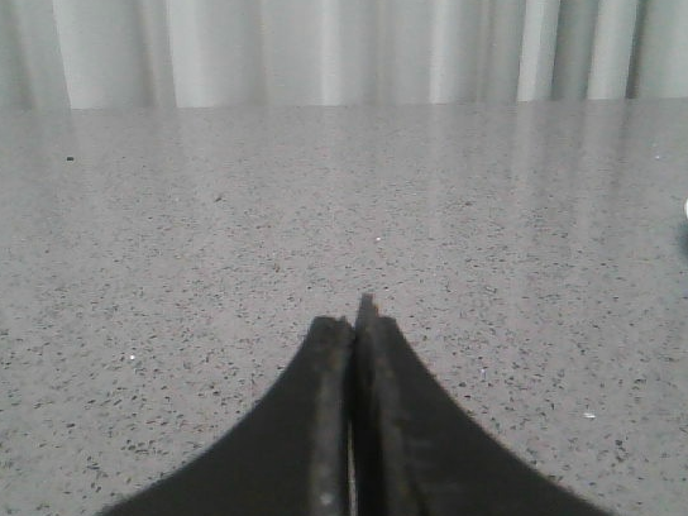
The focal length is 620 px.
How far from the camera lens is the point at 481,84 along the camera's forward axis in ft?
2.482

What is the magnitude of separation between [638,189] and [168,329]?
1.151 feet

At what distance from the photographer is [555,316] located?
0.300 meters

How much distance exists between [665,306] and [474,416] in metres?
0.132

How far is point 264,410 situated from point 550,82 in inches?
29.50

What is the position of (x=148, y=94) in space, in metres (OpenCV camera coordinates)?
(-0.240, -0.202, 0.760)

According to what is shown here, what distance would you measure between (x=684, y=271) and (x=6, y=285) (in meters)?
0.369

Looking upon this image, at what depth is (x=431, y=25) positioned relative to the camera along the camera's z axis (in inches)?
28.16

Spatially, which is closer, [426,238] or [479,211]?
[426,238]

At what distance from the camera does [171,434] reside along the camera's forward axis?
23.6cm

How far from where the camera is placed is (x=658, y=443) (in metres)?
0.225

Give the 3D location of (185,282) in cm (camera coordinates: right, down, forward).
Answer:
(-8.6, 1.3, 34.2)

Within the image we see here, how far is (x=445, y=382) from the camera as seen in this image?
0.846 feet

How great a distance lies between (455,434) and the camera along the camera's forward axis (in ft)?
0.260

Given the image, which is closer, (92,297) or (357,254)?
(92,297)

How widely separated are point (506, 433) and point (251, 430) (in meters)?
0.174

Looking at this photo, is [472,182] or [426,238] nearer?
[426,238]

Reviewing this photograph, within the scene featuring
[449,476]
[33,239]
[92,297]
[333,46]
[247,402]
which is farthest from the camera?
[333,46]

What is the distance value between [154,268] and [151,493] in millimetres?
308

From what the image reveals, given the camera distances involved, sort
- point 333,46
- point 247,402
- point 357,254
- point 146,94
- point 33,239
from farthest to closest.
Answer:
point 146,94 → point 333,46 → point 33,239 → point 357,254 → point 247,402

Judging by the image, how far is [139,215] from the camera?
0.431m

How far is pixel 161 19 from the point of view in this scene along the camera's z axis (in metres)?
0.718

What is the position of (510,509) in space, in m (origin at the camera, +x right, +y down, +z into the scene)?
(0.016, 0.025, 0.063)
